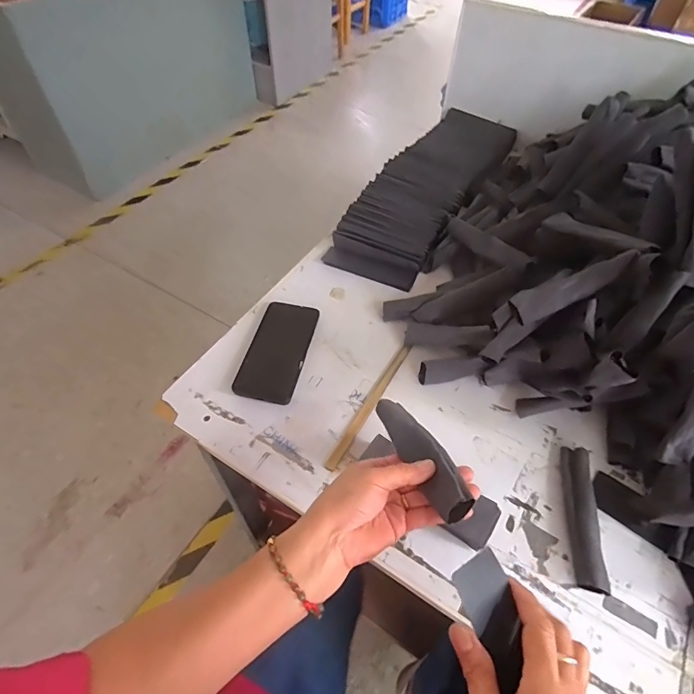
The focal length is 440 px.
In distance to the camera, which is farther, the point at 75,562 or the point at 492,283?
the point at 75,562

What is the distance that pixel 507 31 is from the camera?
80.3 centimetres

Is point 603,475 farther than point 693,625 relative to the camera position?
Yes

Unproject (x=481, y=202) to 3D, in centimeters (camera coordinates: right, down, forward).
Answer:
(24.2, -26.0, 78.7)

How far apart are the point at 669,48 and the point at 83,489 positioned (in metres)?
1.683

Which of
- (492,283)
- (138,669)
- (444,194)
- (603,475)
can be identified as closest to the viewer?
(138,669)

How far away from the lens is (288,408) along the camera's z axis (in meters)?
0.558

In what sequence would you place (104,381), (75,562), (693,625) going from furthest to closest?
(104,381) → (75,562) → (693,625)

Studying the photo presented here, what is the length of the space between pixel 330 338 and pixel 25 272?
6.199 ft

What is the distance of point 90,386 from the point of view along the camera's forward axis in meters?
1.507

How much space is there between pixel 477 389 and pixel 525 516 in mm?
164

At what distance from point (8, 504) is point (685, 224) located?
1.928 meters

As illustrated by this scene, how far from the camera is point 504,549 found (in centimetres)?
46.6

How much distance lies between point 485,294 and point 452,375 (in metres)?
0.124

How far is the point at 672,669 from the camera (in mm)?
409

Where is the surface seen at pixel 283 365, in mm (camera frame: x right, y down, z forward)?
(-86, 25, 589)

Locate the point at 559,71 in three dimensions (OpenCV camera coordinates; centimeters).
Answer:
(39.8, -51.6, 82.1)

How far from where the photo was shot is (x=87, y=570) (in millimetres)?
1144

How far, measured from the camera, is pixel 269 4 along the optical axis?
2.341 meters

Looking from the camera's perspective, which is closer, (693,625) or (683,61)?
(693,625)

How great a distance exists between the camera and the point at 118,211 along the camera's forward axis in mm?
2237

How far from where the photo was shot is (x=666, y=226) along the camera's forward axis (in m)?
0.509

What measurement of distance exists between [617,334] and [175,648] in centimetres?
52.5
